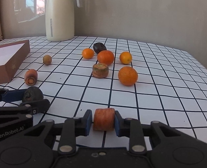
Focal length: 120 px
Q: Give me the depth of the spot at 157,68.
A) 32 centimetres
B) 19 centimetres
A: A)
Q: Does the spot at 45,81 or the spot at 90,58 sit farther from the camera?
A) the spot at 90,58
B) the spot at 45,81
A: A)
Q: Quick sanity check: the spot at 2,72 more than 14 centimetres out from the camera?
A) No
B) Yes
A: B)
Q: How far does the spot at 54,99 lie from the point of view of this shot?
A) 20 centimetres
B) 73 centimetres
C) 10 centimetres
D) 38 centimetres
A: A)
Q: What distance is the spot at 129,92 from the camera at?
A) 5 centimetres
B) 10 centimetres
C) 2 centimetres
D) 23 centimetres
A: D)
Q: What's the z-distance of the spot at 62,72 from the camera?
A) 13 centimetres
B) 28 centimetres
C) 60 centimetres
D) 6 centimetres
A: B)
